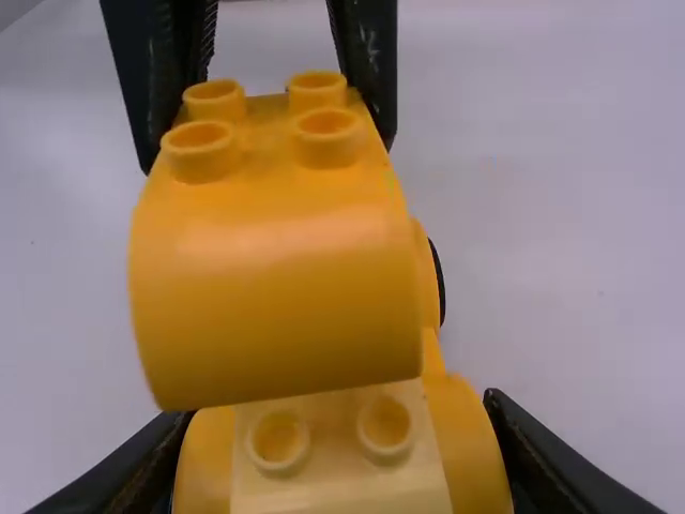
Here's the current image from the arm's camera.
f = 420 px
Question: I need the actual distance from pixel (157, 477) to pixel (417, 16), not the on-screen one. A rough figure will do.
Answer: Approximately 33 centimeters.

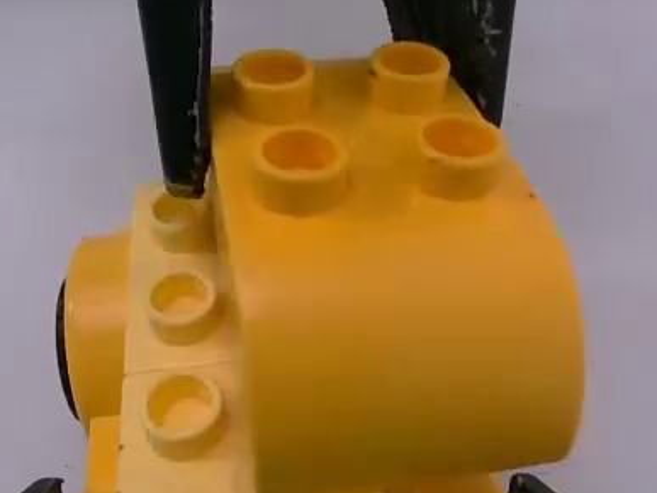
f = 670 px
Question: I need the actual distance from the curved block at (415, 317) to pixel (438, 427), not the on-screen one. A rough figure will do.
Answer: Approximately 1 centimeter.

